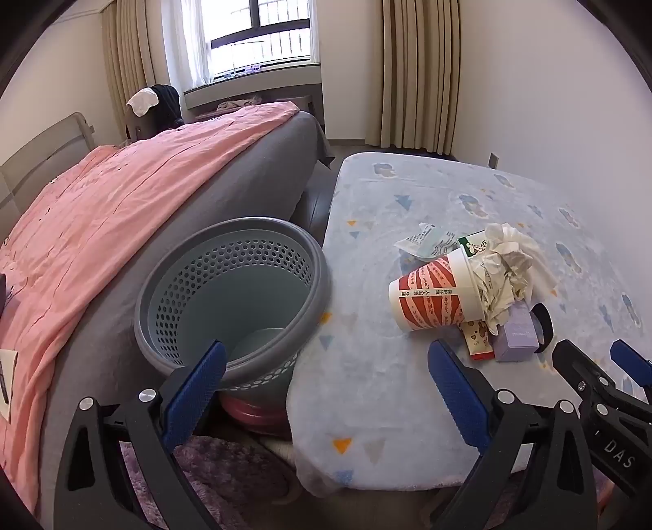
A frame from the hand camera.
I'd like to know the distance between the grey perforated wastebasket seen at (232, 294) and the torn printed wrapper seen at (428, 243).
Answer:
roughly 34.6 centimeters
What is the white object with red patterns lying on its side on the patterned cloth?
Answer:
It is a disposable paper cup.
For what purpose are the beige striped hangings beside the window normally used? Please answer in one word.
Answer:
Shading
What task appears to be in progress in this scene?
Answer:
Clearing rubbish off the table
